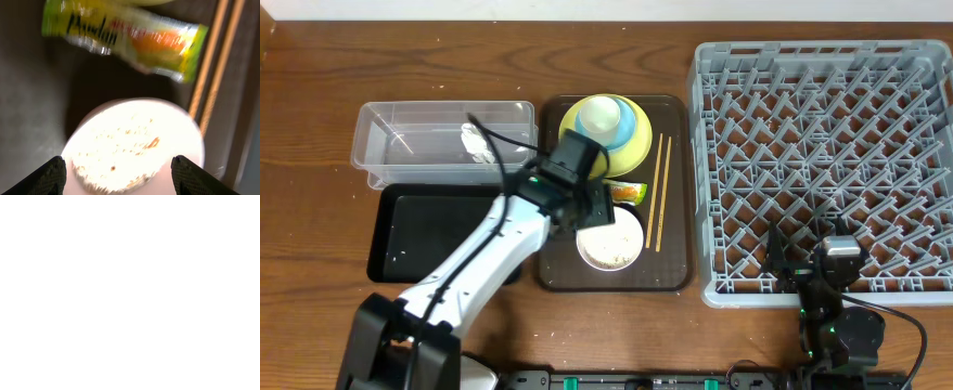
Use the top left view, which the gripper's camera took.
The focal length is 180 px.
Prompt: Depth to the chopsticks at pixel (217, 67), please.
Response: 192 mm.

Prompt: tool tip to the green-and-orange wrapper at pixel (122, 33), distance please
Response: 109 mm.

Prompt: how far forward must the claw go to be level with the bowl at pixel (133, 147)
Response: 67 mm.

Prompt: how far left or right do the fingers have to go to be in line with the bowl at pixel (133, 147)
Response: 16 mm right.

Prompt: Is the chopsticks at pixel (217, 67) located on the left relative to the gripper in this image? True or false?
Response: False.

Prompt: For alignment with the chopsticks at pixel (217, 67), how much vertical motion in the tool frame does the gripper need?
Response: 20 mm up.

